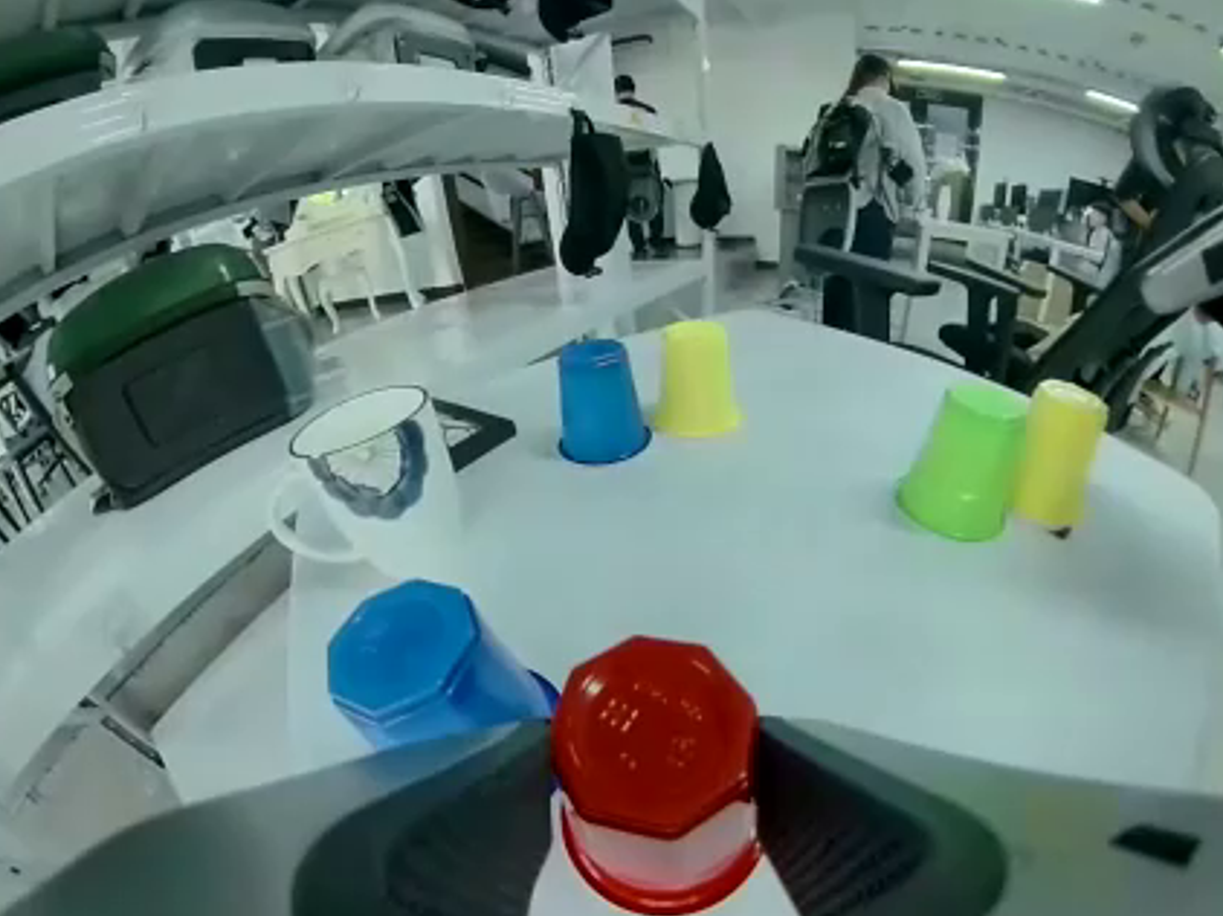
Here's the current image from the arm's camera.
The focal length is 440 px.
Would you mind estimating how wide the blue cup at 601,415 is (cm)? 5.4
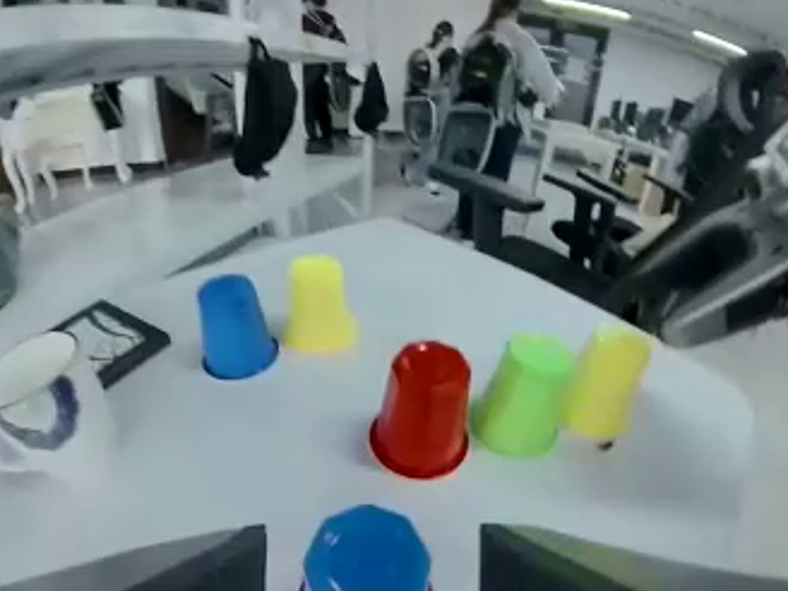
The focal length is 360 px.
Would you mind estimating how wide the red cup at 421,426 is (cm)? 5.3
